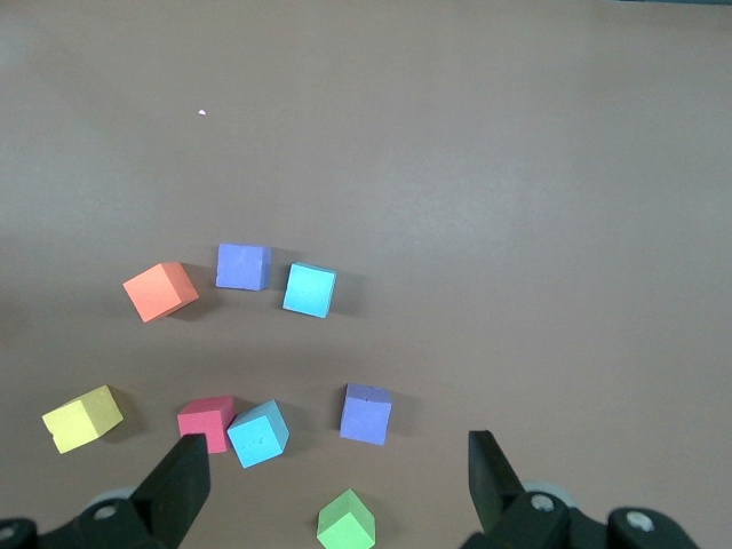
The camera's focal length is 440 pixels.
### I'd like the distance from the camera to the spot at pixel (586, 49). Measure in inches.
~24.2 in.

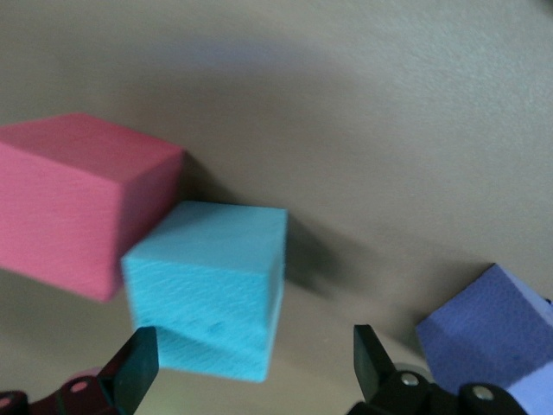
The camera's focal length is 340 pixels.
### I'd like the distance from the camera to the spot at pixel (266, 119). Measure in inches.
~6.3 in.

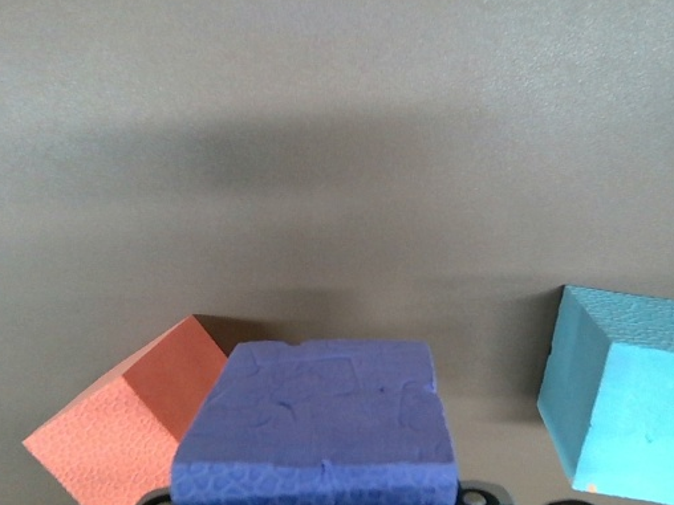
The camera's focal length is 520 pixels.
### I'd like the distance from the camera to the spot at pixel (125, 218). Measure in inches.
~9.4 in.

